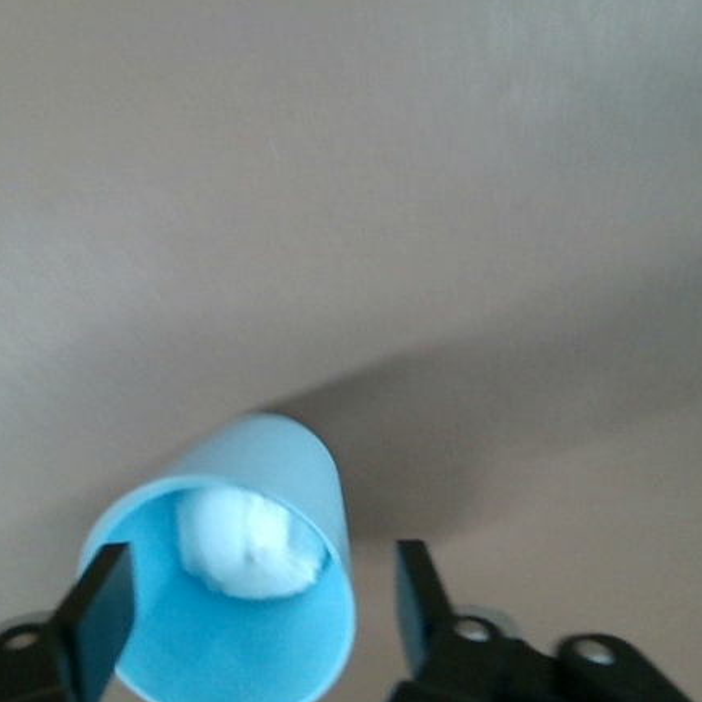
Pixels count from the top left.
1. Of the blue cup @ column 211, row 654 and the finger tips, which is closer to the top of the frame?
the finger tips
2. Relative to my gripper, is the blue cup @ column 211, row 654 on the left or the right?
left
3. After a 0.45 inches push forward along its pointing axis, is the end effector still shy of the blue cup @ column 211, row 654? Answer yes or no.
yes
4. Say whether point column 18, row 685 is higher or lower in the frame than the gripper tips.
lower
